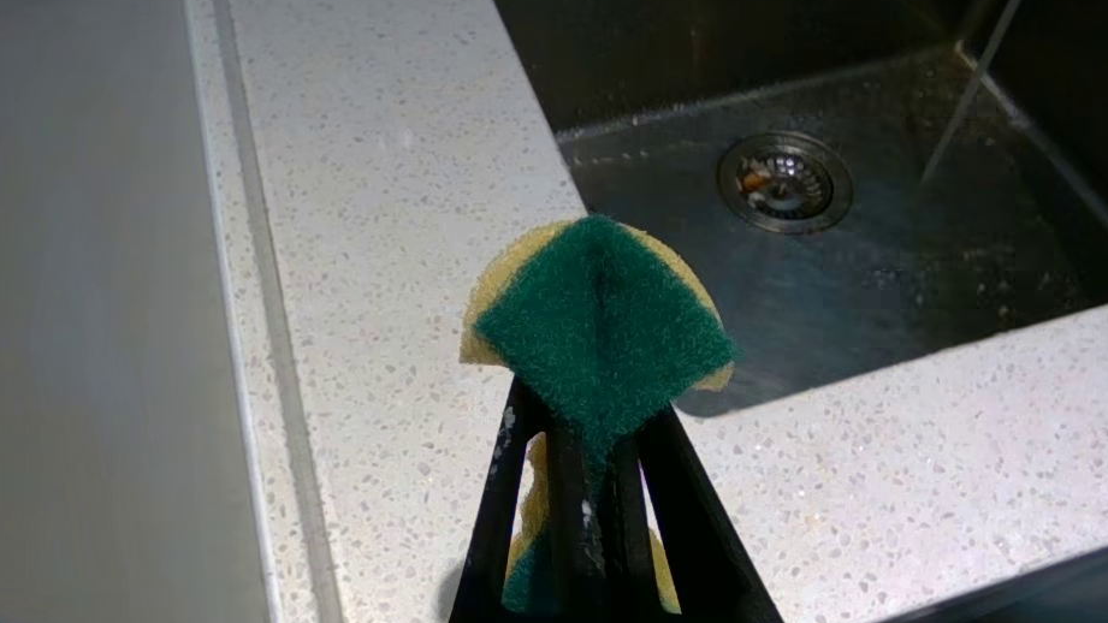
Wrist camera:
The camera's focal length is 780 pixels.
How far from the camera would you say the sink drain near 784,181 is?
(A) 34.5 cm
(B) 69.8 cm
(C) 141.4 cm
B
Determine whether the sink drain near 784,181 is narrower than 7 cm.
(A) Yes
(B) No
B
